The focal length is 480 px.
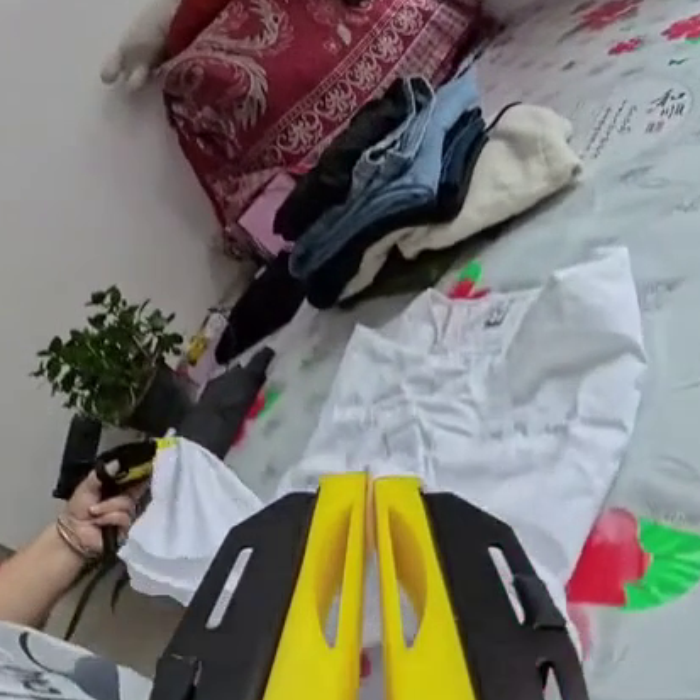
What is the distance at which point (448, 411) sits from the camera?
20.16 inches

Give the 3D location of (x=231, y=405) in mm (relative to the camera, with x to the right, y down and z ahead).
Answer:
(-248, 110, 976)

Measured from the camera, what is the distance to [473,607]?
71 millimetres

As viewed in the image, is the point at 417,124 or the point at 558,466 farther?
the point at 417,124

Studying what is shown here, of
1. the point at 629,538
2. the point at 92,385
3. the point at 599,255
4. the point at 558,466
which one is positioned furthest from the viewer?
the point at 92,385

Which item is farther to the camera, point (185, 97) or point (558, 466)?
point (185, 97)

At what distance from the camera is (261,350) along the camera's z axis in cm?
105.6

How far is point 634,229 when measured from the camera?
1.580 ft

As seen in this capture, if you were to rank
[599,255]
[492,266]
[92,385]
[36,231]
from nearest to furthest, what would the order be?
[599,255], [492,266], [92,385], [36,231]

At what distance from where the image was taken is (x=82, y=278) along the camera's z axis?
5.121 feet

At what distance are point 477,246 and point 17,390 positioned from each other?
1.591 m

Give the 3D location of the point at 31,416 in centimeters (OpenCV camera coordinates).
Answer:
(-115.0, 17.5, 149.6)

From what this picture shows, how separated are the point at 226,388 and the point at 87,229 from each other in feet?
3.202

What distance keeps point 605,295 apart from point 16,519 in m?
1.953

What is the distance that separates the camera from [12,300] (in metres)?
1.457

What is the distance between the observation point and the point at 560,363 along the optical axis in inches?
16.63

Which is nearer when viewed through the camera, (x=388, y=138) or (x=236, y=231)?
(x=388, y=138)

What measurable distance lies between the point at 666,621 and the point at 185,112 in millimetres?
1709

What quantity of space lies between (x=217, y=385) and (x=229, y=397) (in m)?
0.109

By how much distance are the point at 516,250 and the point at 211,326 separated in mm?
1112

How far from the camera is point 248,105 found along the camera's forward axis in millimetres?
1308

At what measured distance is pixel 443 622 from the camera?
6.9cm

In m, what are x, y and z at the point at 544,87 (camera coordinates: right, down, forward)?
(0.403, -0.582, 0.929)
